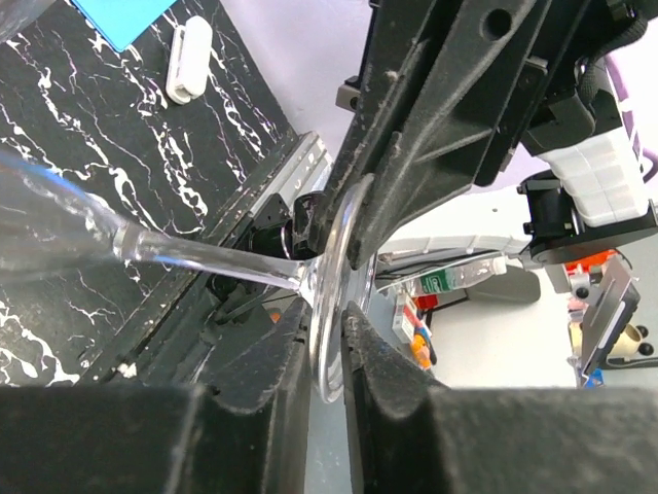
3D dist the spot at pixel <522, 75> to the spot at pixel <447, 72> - 4.5 cm
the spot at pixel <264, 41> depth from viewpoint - 67.9 cm
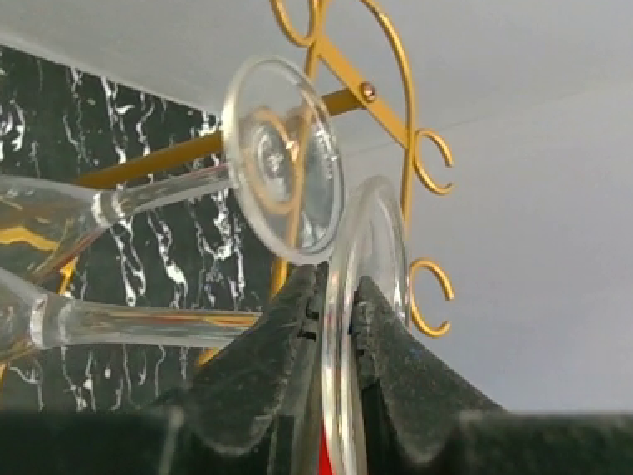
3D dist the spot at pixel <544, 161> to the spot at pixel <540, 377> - 26.3 cm
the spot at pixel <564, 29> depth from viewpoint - 67.9 cm
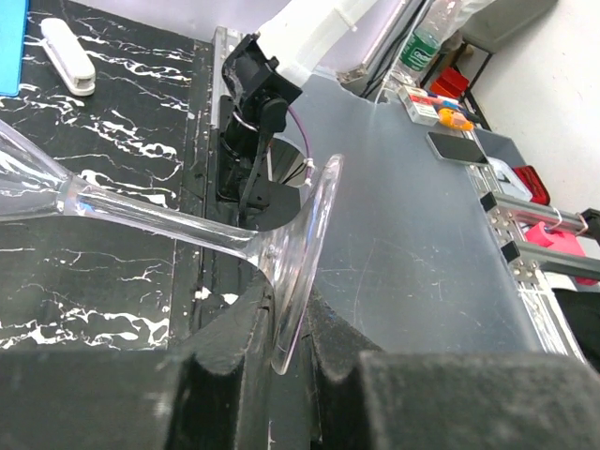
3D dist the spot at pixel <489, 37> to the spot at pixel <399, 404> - 320.9 cm
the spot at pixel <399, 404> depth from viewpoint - 3.1 cm
